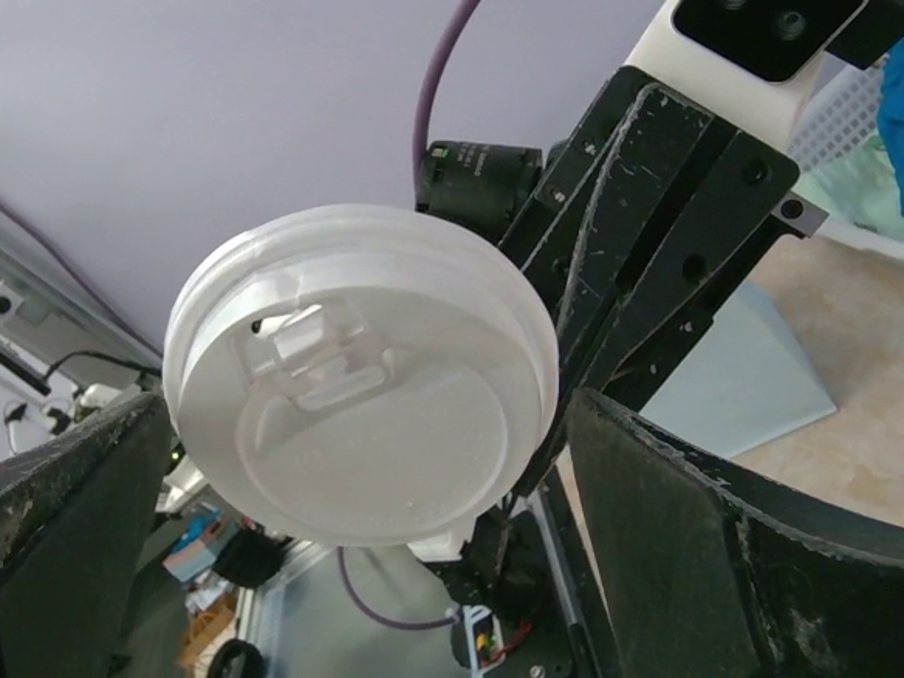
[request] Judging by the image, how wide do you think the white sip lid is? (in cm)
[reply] Close to 8 cm.
